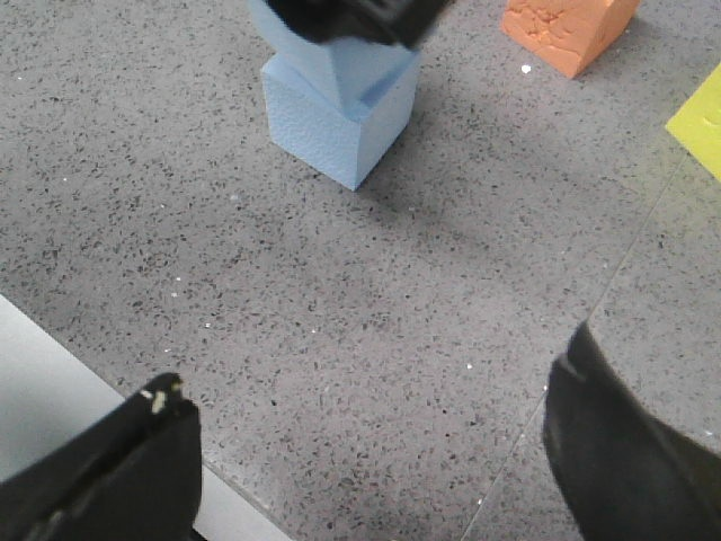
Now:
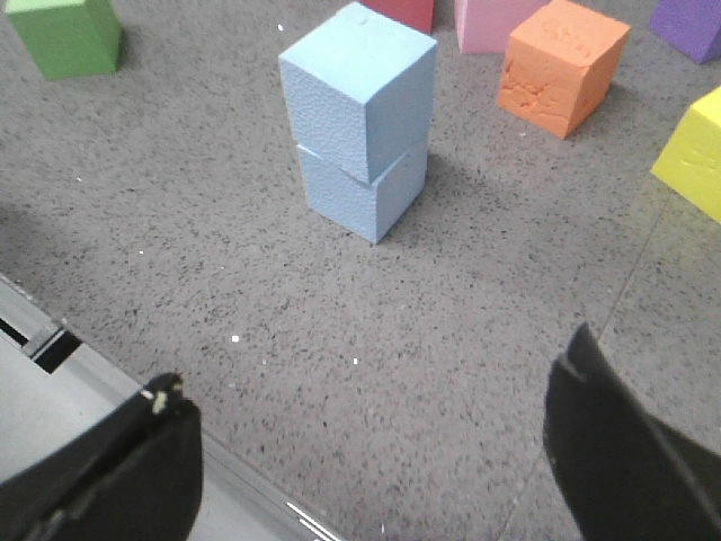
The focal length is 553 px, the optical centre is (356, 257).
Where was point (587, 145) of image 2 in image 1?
[597, 89]
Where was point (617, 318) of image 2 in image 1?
[610, 298]
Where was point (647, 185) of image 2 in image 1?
[659, 142]
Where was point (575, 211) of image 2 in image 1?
[576, 167]
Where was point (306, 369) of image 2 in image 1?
[257, 336]
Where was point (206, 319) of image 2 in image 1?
[141, 268]
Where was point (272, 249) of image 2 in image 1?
[223, 187]
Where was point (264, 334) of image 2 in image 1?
[209, 291]
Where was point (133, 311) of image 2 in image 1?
[53, 253]
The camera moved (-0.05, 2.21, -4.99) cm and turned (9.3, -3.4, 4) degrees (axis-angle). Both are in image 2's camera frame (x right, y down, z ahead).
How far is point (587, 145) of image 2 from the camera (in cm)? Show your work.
In image 1: (597, 89)
Lens distortion: small
With the camera's turn undone = (597, 89) rotated by (-9.3, 3.4, -4) degrees = (618, 163)
Shift in x = 618 - 587 = 31 px
Pixels from centre = 618 - 356 = 262 px
Depth = (focal length × move right - pixels from centre × move ahead) / shift = (553 × (-0.05) - 262 × (-4.99)) / 31 = (-27.65 - (-1307.38)) / 31 = 1279.73 / 31 = 41.3 cm
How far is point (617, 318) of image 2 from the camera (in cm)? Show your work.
In image 1: (610, 298)
Lens distortion: small
With the camera's turn undone = (610, 298) rotated by (-9.3, 3.4, -4) degrees = (663, 373)
Shift in y = 373 - 318 = 55 px
Pixels from centre = 373 - 257 = 116 px
Depth = (focal length × move down - pixels from centre × move ahead) / shift = (553 × 2.21 - 116 × (-4.99)) / 55 = (1222.13 - (-578.84)) / 55 = 1800.97 / 55 = 32.7 cm
